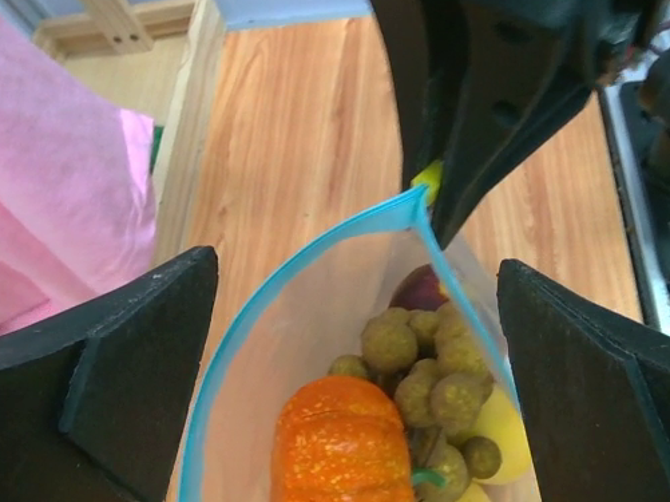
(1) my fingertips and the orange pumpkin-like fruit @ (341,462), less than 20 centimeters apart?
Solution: Yes.
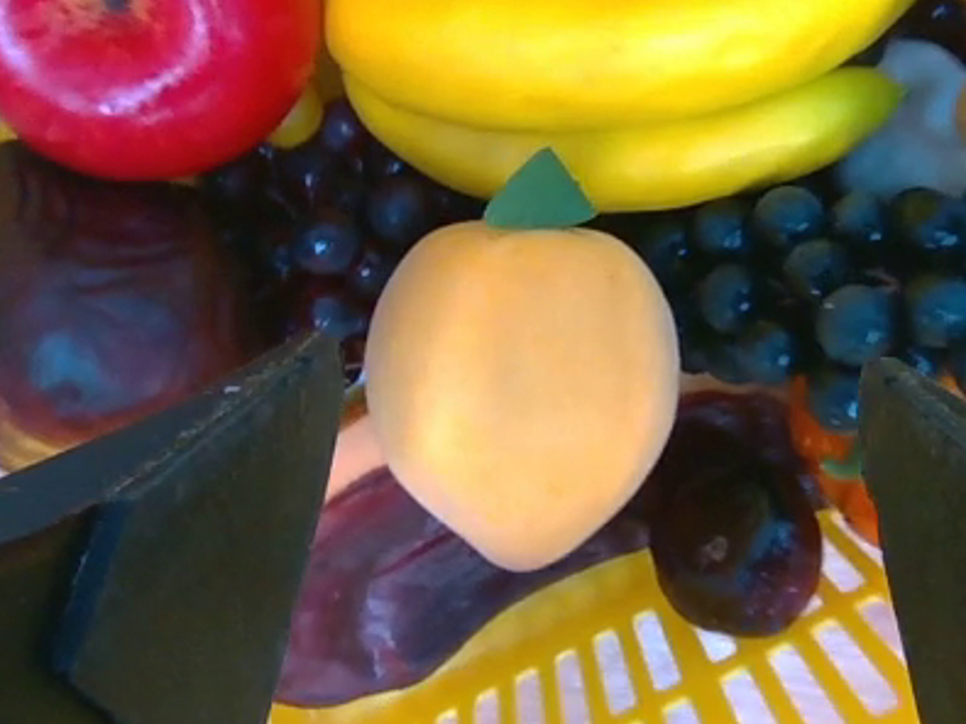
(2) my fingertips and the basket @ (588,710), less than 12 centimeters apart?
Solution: No.
